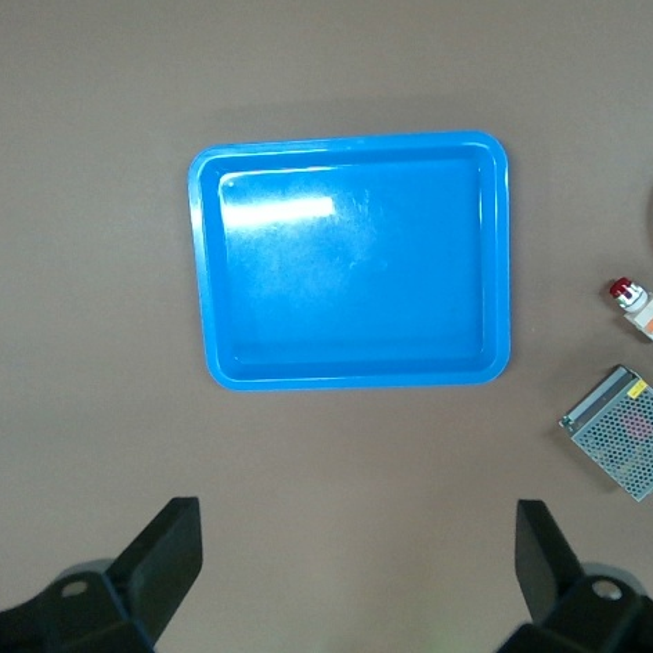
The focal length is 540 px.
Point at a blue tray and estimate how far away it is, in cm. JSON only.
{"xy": [354, 255], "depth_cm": 59.7}
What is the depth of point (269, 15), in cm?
55.8
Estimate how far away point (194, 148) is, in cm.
58.4
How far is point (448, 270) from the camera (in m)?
0.596
